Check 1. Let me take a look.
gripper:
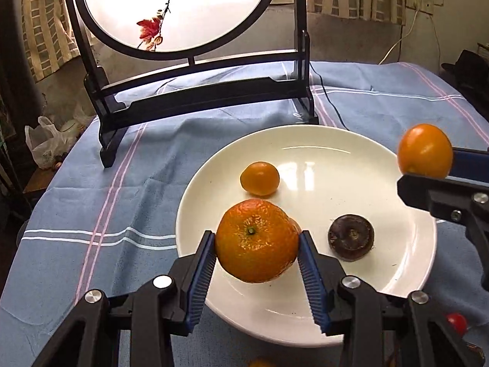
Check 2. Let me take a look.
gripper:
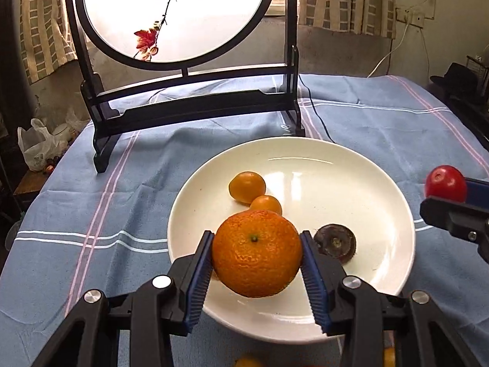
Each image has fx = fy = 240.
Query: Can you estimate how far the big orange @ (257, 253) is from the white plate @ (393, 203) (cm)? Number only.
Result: 21.1
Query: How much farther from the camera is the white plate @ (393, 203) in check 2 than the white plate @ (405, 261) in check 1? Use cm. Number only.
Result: 5.8
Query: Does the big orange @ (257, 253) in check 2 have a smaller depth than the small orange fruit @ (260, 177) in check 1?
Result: yes
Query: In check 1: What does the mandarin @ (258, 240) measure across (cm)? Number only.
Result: 4.1
